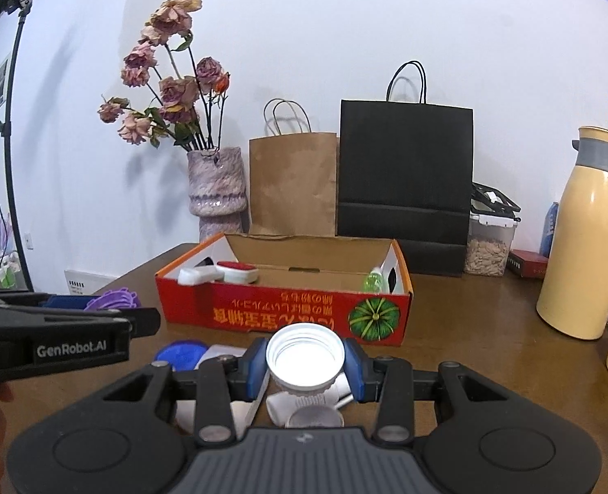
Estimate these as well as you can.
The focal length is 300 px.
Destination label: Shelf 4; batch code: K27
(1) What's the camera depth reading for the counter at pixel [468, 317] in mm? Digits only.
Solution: 400
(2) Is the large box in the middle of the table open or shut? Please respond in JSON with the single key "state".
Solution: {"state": "open"}
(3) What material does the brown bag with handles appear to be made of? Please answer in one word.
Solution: Paper
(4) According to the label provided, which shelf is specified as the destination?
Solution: Shelf 4
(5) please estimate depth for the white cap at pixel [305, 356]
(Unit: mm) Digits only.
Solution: 136
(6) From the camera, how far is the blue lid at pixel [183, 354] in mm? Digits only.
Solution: 311
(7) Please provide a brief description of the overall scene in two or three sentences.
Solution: A gripper holds a round white item in front of a brown table carrying various household objects. Behind it are a box, two bags, a vase of flowers and a pale yellow jug. A plain, light-coloured wall forms the background.
